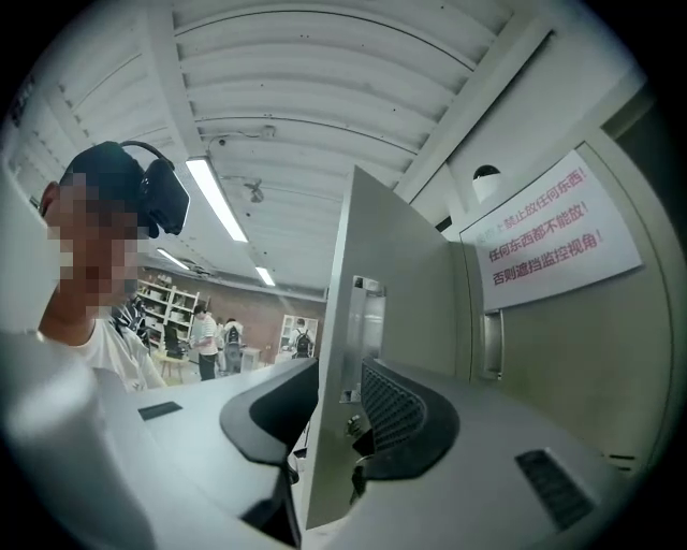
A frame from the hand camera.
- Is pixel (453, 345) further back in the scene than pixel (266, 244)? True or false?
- False.
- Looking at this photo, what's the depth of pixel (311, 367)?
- 0.09 m.
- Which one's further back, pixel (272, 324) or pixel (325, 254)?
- Pixel (272, 324).
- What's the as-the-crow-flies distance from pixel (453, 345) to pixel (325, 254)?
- 2.69 m.
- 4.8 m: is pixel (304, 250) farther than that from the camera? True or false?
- False.
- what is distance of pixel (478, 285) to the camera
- 0.21 m.
